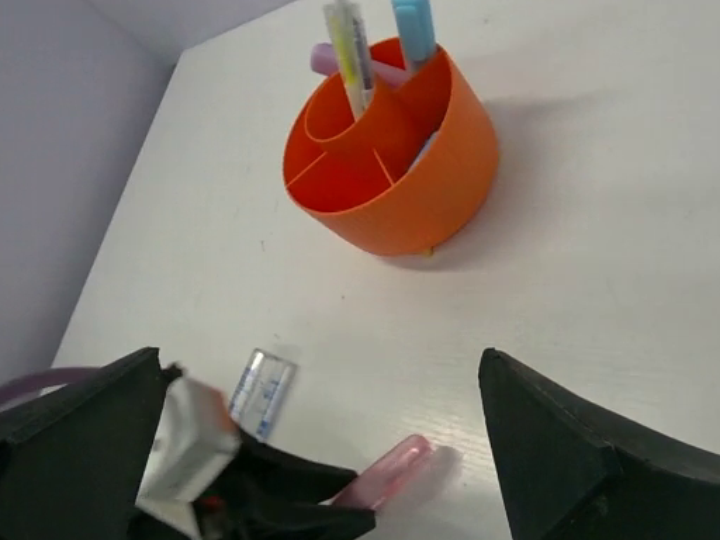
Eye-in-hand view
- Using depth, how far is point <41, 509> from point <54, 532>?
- roughly 7 mm
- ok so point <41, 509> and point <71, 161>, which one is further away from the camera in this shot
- point <71, 161>
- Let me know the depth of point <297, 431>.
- roughly 437 mm
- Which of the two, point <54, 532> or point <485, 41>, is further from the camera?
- point <485, 41>
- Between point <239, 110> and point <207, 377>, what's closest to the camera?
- point <207, 377>
